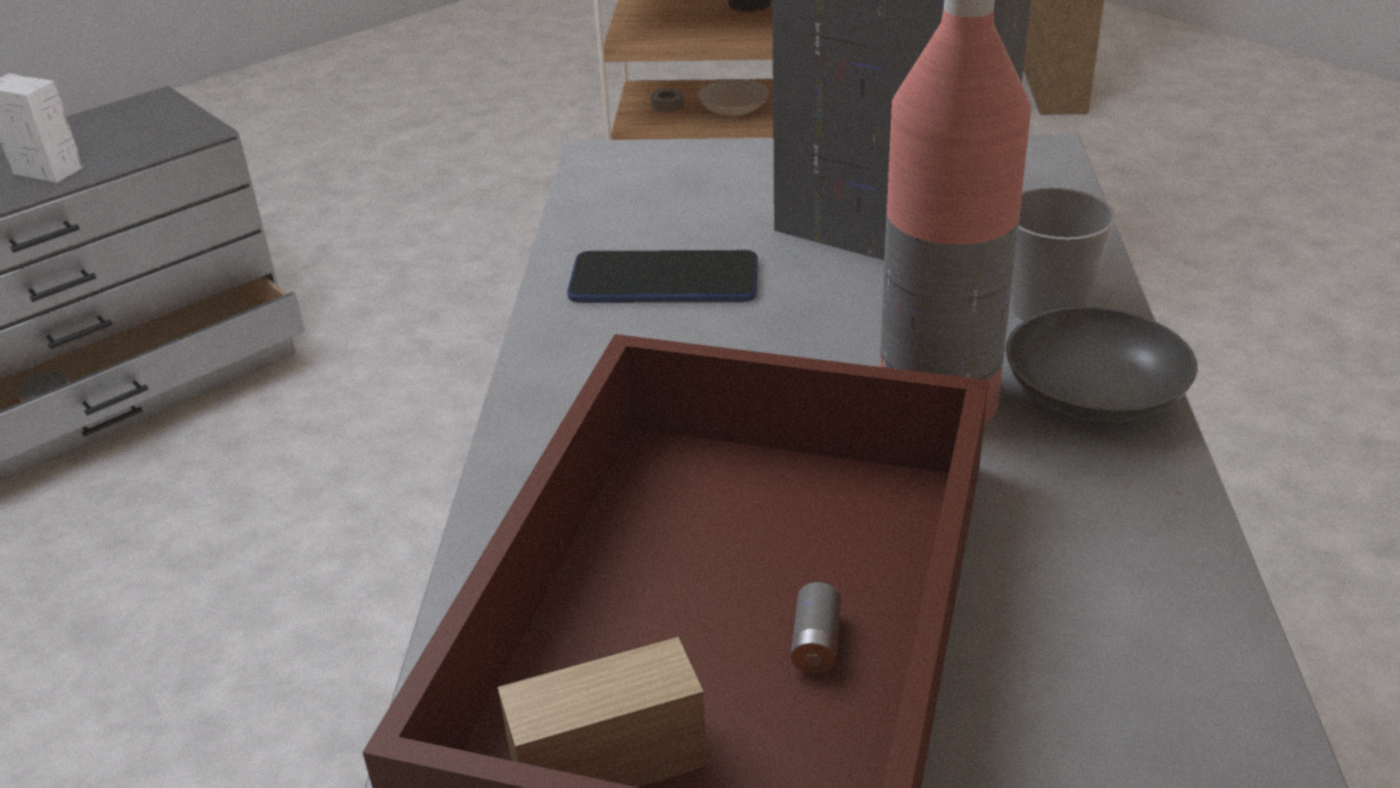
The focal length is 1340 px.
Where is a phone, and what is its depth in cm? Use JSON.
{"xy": [664, 276], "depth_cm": 113.9}
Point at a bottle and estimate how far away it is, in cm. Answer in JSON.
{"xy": [954, 203], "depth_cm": 85.4}
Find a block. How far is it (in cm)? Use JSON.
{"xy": [611, 717], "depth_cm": 68.0}
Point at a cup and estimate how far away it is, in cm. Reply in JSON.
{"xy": [1058, 260], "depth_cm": 102.2}
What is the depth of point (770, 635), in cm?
80.3
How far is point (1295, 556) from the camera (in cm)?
206.6
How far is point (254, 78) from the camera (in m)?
3.806
